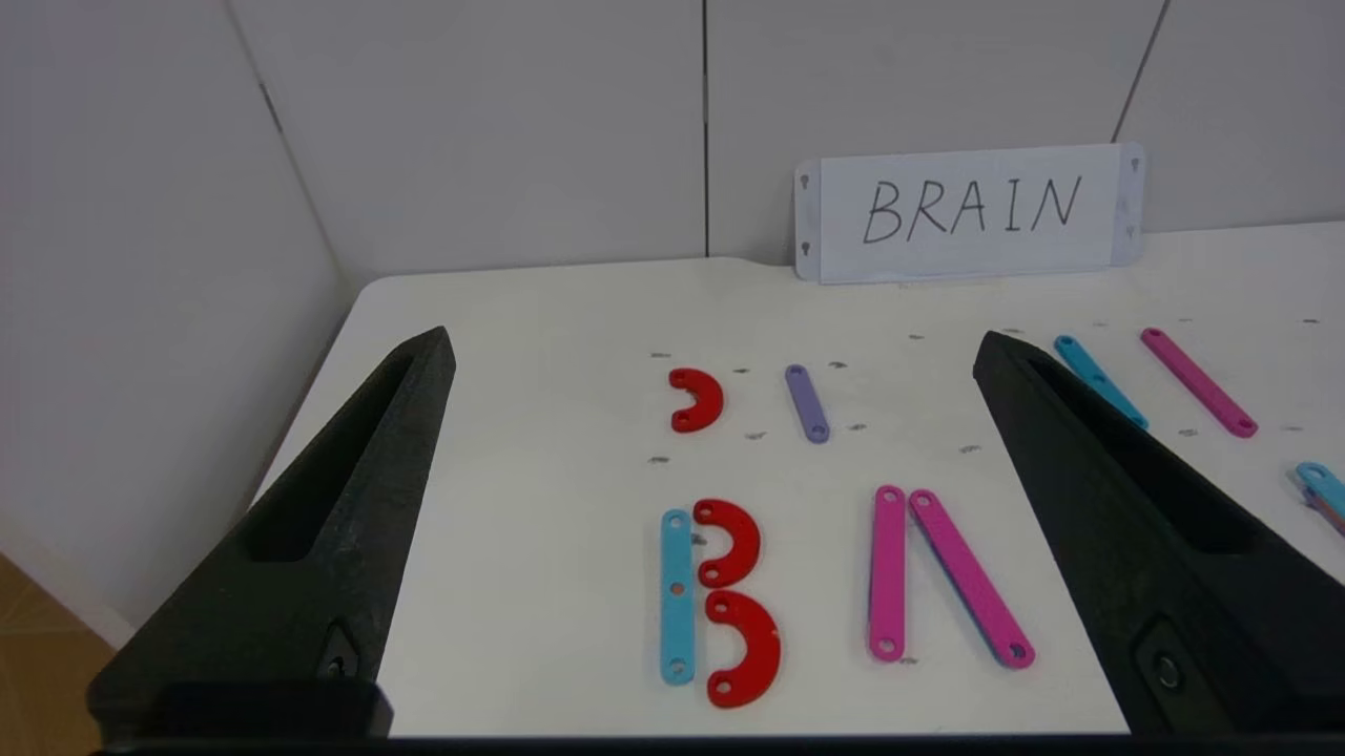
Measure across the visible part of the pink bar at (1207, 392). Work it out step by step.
Physical span ≈ 12.3 cm
Endpoints: (1144, 329), (1250, 435)
Span in the image = √((1250 - 1144)² + (435 - 329)²) = 150 px
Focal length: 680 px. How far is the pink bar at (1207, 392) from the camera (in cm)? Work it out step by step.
Distance = focal length · physical span / span in the image = 680 · 12.3 / 150 = 55.8 cm
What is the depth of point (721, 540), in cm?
46.5
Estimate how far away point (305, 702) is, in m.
0.061
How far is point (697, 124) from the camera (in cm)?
64.0
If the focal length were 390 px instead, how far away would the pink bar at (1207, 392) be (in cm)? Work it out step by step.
Distance = focal length · physical span / span in the image = 390 · 12.3 / 150 = 32.0 cm
